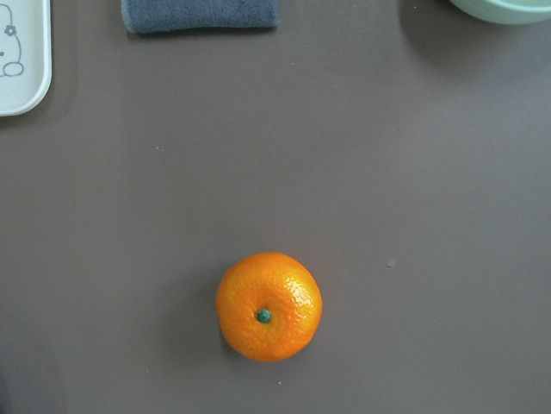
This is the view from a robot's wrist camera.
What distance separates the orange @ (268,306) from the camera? 10.0 inches
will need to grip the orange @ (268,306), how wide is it 2.8 inches
